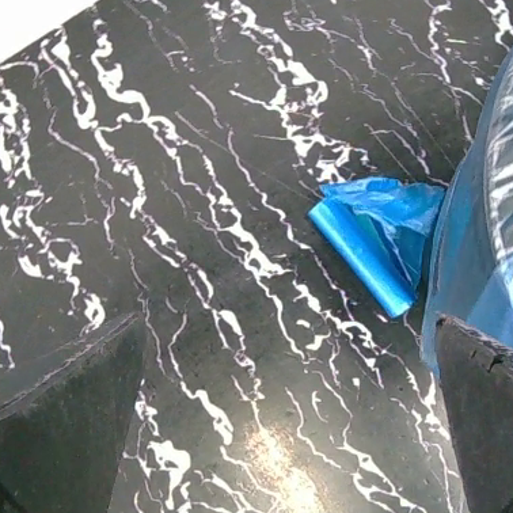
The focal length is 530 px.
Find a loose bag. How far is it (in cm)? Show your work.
Location: (371, 238)
Edges: (312, 222), (422, 253)
Apparent size = sqrt((422 - 312)^2 + (253 - 222)^2) = 114 px
True size: about 9.9 cm
Depth = focal length * true size / apparent size = 530 * 9.9 / 114 = 46.0 cm
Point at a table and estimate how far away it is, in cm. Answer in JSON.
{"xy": [129, 167], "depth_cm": 49.8}
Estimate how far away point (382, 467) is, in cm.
45.1
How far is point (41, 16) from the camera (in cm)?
50.4
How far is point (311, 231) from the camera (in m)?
0.481
